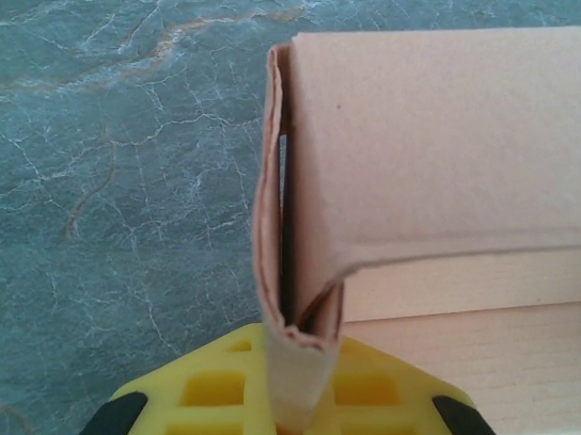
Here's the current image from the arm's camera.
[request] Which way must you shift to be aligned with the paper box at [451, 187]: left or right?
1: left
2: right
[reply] 2: right
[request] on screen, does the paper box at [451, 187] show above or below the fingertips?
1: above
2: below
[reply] 1: above
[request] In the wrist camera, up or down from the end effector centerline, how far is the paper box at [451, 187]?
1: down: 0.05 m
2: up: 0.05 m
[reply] 2: up: 0.05 m
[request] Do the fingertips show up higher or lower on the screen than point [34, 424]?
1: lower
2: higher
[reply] 2: higher
